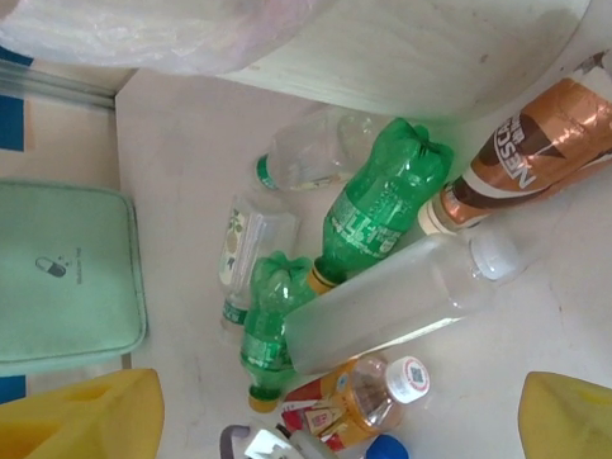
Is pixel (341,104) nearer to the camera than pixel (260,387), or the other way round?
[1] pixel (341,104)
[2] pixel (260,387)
1
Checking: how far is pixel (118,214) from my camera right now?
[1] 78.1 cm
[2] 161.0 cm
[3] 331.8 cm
1
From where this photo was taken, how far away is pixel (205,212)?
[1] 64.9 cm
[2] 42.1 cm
1
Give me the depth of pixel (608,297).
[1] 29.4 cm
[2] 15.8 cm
1
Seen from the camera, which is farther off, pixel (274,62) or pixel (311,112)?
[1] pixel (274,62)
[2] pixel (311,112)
2
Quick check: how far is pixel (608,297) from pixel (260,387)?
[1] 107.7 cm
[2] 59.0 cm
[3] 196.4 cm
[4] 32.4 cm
4
